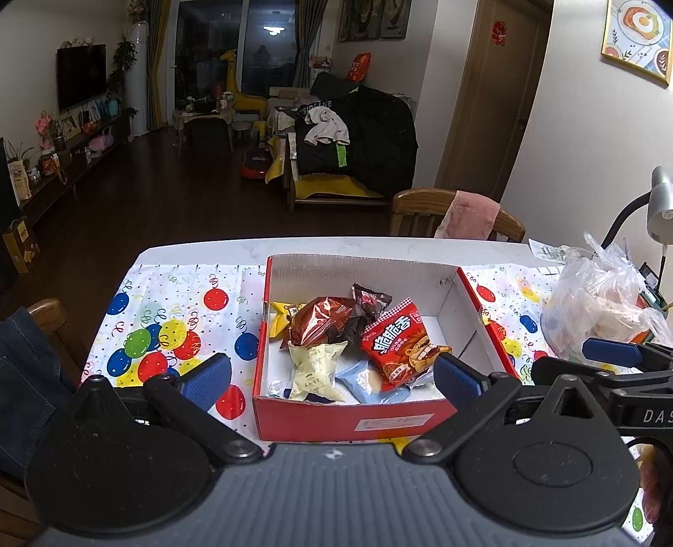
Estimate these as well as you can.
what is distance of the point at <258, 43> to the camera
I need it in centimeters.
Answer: About 346.8 cm
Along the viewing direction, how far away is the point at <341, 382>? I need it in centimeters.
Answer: About 39.8 cm
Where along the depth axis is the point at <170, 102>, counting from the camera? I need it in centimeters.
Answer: About 364.8 cm
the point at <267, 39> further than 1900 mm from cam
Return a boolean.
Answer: True
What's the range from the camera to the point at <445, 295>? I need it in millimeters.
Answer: About 478 mm
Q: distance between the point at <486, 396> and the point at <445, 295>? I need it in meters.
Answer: About 0.420 m
